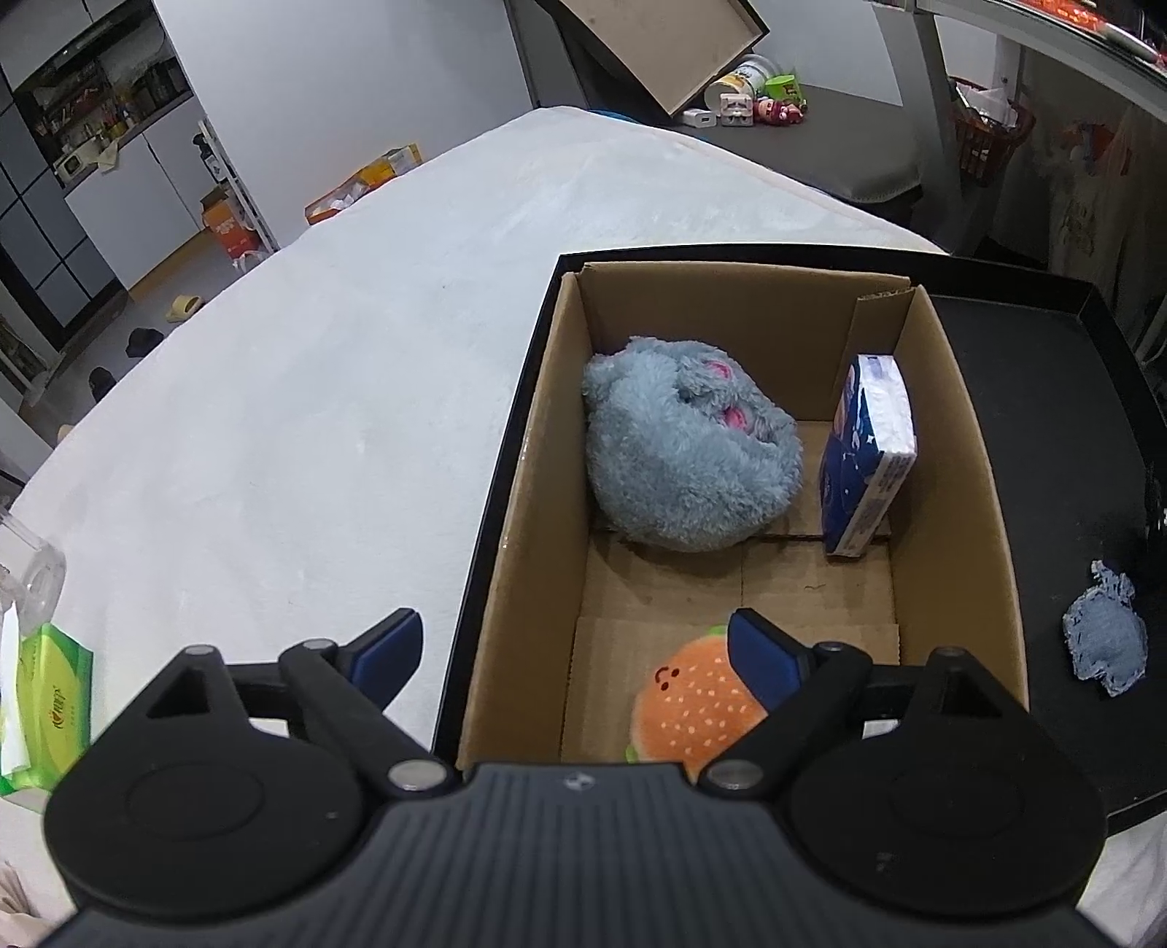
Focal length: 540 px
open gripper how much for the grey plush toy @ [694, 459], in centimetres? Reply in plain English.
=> It measures about 8.7 cm.
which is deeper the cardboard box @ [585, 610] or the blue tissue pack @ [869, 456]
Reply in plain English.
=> The cardboard box is farther.
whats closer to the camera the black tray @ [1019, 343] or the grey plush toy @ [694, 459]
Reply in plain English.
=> Looks like the grey plush toy.
